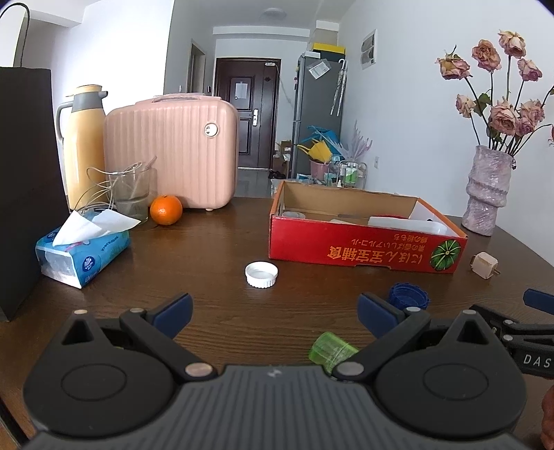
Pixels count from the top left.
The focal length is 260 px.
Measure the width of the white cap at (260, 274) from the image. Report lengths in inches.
1.5 inches
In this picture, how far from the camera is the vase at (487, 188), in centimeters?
50.4 centimeters
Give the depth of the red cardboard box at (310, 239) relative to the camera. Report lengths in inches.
14.2 inches
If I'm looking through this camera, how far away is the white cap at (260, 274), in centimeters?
32.4 centimeters
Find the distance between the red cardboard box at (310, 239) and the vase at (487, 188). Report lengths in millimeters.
541 millimeters
